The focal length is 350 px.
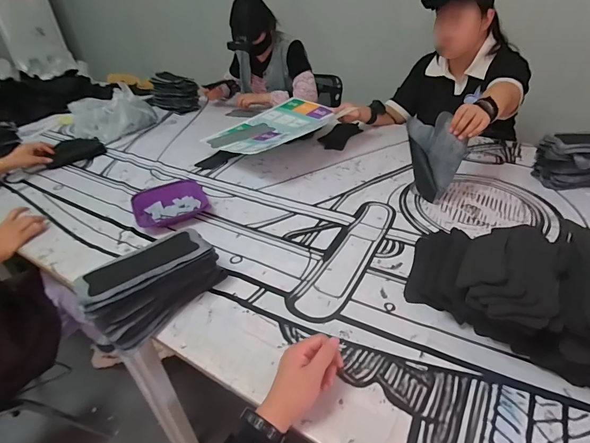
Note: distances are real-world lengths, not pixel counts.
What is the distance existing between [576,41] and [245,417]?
2662 mm

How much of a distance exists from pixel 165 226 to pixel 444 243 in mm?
700

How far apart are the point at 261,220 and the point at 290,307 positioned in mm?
314

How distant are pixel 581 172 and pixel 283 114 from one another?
974 millimetres

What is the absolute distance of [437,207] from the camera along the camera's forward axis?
92.6 cm

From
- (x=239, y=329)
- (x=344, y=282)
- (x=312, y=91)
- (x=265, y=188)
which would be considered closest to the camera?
(x=239, y=329)

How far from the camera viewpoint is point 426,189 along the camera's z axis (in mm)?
955

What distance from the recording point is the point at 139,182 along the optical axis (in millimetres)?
1171

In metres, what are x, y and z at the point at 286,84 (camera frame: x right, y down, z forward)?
(-0.046, -0.714, 1.815)

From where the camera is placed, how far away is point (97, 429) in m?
1.353

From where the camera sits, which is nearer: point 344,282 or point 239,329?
point 239,329

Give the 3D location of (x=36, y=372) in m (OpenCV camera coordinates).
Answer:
(-0.779, 0.454, 1.049)

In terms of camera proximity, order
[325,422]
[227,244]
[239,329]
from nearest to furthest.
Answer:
[325,422] < [239,329] < [227,244]

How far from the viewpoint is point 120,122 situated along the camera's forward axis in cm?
151.3

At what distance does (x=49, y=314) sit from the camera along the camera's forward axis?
103.9cm

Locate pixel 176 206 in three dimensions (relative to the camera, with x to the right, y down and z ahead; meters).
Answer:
(-0.341, -0.042, 1.004)

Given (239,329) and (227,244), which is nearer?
(239,329)

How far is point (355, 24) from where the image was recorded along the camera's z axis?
2.288 meters

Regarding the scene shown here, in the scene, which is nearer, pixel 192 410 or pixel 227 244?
pixel 227 244

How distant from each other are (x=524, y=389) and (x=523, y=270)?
0.178 meters

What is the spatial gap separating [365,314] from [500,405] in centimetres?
24.1

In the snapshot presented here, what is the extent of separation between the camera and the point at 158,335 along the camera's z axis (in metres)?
0.636

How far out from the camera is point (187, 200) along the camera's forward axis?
1.016 meters
